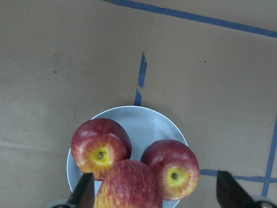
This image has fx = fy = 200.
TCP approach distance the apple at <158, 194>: 3.7 cm.
